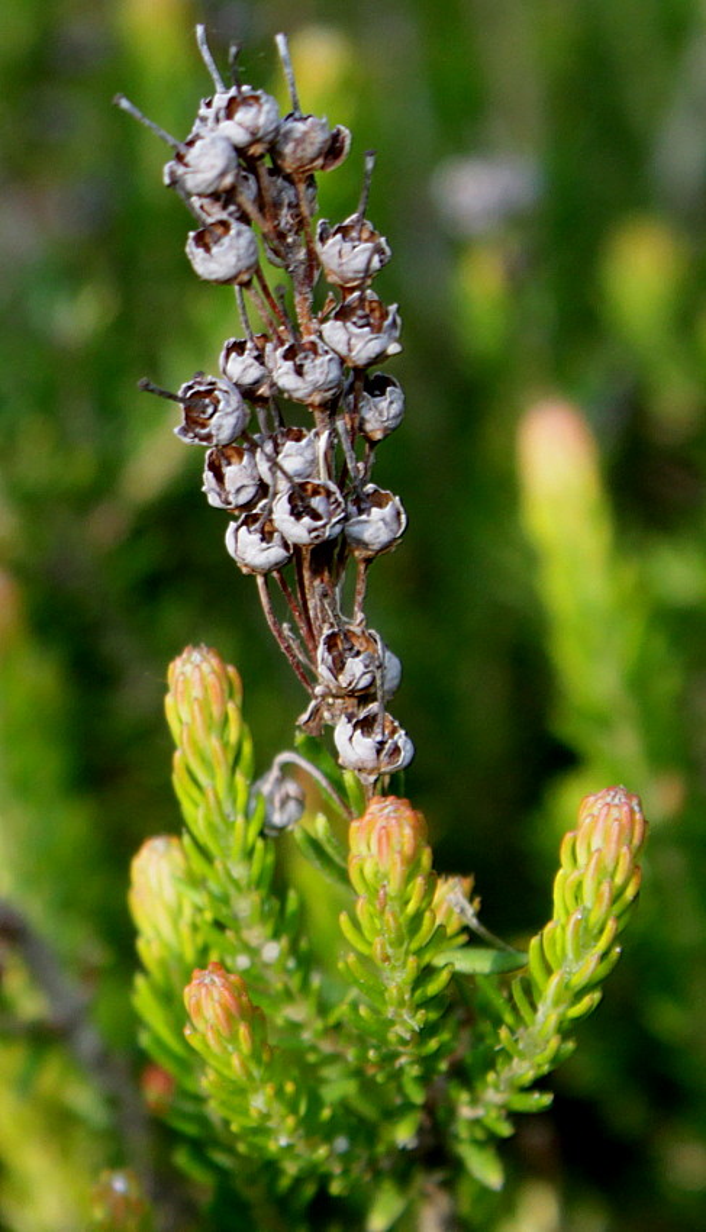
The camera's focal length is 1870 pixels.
what length is the dried seed capsule cluster at column 303, row 381 About 35 mm.
Let me know whether the heather plant at column 226, row 897 exceeds 10 mm in width. Yes.
distance from camera to the heather plant at column 226, row 897? About 94 mm.
